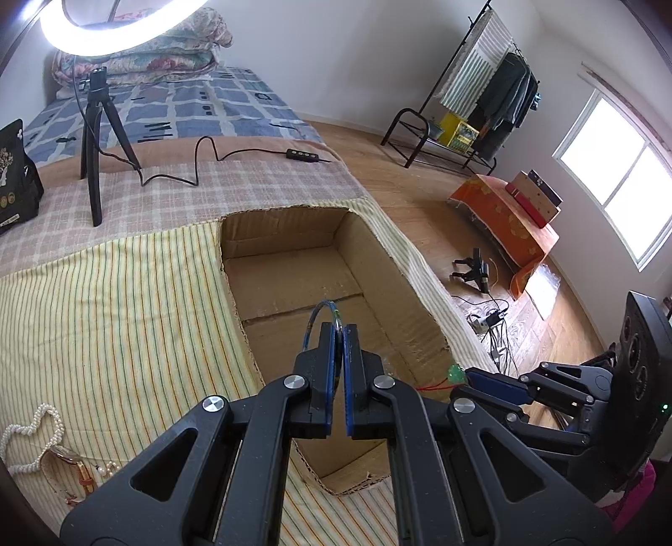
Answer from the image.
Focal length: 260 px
<question>How far back from the lens is pixel (148,155)?
A: 15.5 centimetres
B: 22.6 centimetres
C: 32.9 centimetres
D: 47.8 centimetres</question>
<answer>C</answer>
<question>What's the z-distance of pixel (502,240) from the camera?
A: 209.1 centimetres
B: 131.6 centimetres
C: 332.3 centimetres</question>
<answer>B</answer>
<question>Estimate how far from the lens pixel (223,408) is.
A: 11.2 centimetres
B: 6.1 centimetres</question>
<answer>B</answer>
<question>Let me know the depth of pixel (413,473).
A: 16.7 centimetres
B: 33.3 centimetres
C: 4.2 centimetres
D: 8.4 centimetres</question>
<answer>C</answer>
<question>How far is pixel (406,80) from where the picture was taken?
A: 595.9 centimetres
B: 83.4 centimetres
C: 160.7 centimetres
D: 309.4 centimetres</question>
<answer>C</answer>
<question>If I'm looking through this camera, how far away is pixel (219,148)?
A: 40.9 centimetres
B: 72.7 centimetres</question>
<answer>A</answer>
